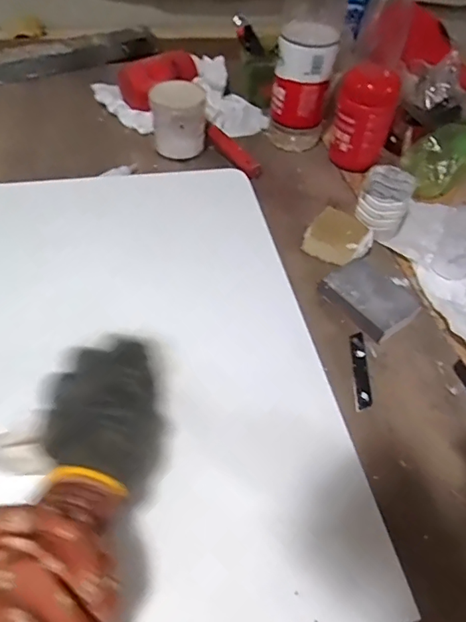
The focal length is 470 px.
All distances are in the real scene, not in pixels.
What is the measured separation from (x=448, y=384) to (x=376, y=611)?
0.837 feet

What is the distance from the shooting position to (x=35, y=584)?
241 mm

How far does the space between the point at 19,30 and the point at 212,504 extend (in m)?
1.113

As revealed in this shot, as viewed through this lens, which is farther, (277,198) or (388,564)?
(277,198)

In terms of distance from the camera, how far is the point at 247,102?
2.775 ft

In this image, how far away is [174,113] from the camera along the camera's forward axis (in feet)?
2.252

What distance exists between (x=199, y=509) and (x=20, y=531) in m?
0.140

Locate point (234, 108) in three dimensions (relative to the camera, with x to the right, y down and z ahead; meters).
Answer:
(0.003, -0.356, 0.836)

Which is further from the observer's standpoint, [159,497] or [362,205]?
[362,205]

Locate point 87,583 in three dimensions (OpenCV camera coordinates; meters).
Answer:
(-0.076, 0.142, 0.248)

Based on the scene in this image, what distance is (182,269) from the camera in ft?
1.836

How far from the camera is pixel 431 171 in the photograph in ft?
2.314

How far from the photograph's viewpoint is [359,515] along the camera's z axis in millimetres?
364

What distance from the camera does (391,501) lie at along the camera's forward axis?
1.369 ft

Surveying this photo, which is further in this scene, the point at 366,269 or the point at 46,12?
the point at 46,12

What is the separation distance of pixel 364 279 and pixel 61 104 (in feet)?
1.955

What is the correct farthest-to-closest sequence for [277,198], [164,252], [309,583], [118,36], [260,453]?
[118,36], [277,198], [164,252], [260,453], [309,583]

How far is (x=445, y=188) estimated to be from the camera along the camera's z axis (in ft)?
2.293

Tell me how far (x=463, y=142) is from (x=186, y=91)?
1.384ft

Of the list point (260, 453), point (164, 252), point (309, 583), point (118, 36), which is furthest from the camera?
point (118, 36)

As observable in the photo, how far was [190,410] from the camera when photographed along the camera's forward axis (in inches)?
16.55

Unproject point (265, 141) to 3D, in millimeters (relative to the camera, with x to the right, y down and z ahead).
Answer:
(54, -280, 783)

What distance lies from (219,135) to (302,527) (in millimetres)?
598
